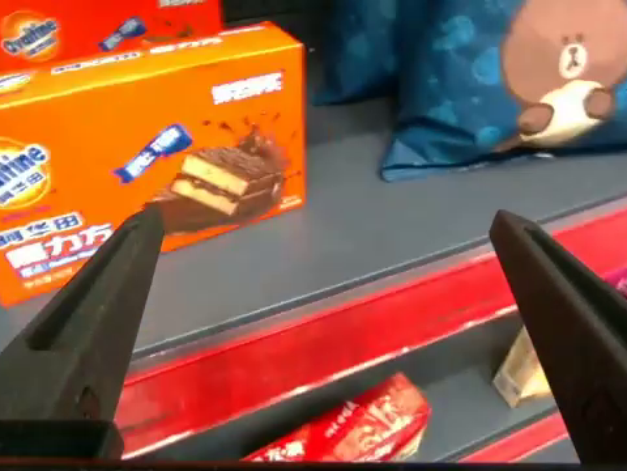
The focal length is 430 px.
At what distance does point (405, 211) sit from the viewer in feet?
0.989

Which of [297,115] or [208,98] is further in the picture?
[297,115]

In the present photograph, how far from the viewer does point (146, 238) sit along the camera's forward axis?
10.7 cm

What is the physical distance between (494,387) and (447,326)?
514 millimetres

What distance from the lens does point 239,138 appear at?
250mm

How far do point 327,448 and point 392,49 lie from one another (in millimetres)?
435

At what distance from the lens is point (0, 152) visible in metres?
0.195

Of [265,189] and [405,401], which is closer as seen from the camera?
[265,189]

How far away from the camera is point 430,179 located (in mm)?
329

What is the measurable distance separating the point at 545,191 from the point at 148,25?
0.355 m

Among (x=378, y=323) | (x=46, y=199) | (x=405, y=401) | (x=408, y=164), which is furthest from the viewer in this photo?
(x=405, y=401)

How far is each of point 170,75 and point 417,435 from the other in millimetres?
517

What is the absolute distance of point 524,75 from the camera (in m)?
0.283

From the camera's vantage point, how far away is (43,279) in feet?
0.806

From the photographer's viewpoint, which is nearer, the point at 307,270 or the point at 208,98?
the point at 208,98

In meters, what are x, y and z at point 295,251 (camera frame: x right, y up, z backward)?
(-0.011, -0.010, -0.274)

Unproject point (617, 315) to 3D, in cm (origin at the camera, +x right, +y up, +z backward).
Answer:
(6.1, -1.6, -8.7)

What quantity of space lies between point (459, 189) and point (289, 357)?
0.176 metres

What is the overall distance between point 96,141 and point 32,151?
0.095ft

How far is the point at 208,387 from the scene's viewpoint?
0.229 m

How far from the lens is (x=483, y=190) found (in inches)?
12.40

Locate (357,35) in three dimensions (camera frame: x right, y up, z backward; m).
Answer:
(0.039, 0.177, -0.379)

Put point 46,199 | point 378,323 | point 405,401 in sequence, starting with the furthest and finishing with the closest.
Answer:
1. point 405,401
2. point 378,323
3. point 46,199
